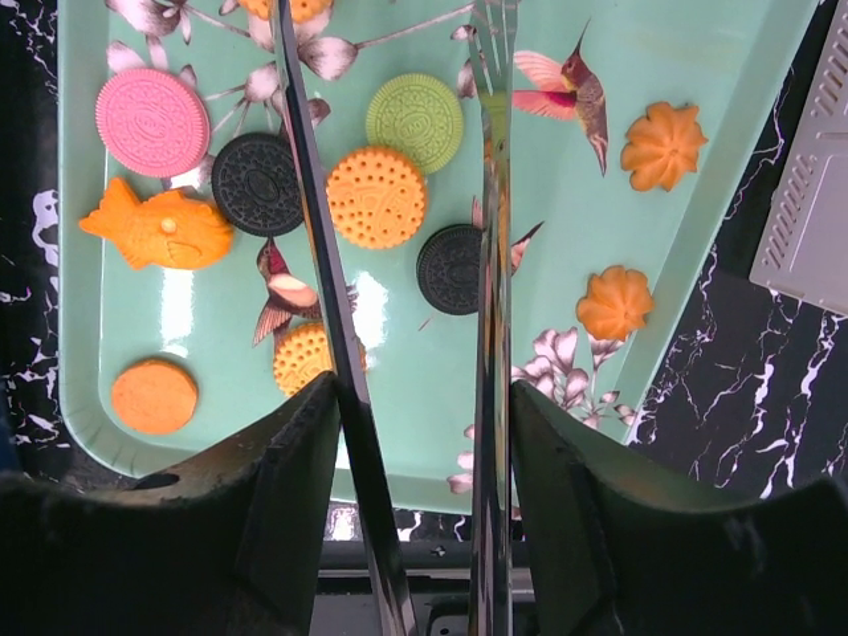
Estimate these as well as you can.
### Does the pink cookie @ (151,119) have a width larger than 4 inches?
no

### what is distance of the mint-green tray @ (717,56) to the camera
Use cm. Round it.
~25 centimeters

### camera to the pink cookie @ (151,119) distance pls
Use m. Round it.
~0.22 meters

